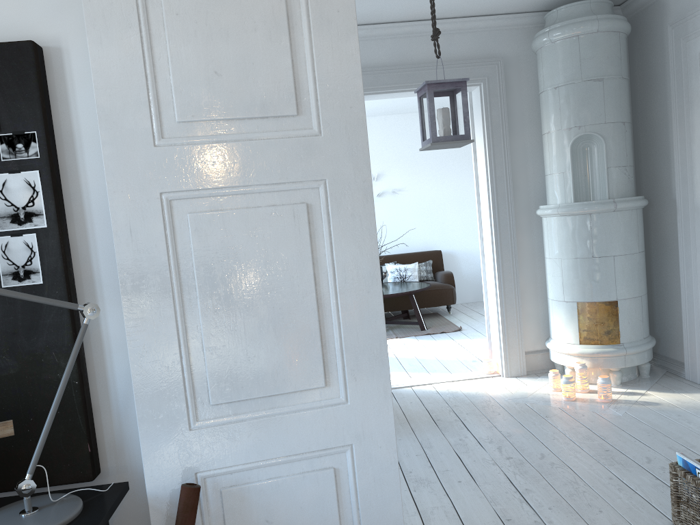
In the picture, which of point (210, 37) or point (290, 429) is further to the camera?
point (290, 429)

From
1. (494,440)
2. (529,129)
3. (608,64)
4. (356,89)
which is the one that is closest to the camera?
(356,89)

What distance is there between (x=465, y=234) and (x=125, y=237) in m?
7.71

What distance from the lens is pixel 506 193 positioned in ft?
15.6

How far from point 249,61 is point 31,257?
0.76m

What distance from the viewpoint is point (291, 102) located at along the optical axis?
1555 millimetres

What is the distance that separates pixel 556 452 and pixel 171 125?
277 cm

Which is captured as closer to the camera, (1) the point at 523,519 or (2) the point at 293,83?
(2) the point at 293,83

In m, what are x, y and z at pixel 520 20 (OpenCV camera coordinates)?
(1.30, -1.93, 4.63)

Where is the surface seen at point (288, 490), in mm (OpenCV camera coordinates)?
(-163, 578, 1617)

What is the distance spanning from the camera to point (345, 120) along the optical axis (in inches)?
62.6

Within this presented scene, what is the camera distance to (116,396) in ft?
5.52

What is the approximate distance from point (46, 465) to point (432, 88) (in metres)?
2.35

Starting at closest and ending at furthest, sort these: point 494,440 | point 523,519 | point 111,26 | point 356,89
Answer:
1. point 111,26
2. point 356,89
3. point 523,519
4. point 494,440

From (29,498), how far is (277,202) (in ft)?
2.99

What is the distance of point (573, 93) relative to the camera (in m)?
4.27

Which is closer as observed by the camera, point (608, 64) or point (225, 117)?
point (225, 117)

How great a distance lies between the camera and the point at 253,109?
153cm

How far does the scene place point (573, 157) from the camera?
437cm

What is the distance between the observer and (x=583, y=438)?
349 centimetres

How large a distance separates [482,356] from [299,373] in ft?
14.1

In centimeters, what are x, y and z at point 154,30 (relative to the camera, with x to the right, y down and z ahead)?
(-48, -59, 148)

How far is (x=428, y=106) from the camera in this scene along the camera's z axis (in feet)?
9.97
